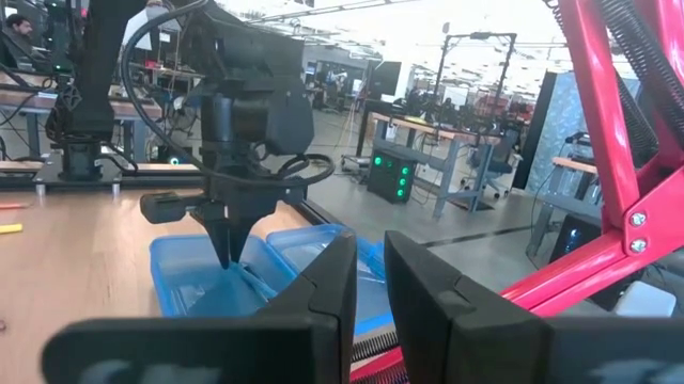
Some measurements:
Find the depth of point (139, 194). 65.0 centimetres or so.
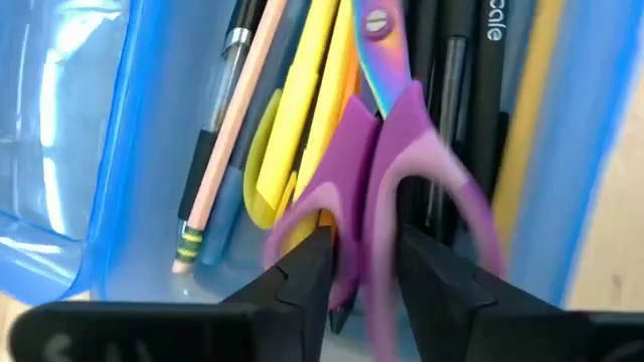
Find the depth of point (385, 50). 9.2 centimetres or so.
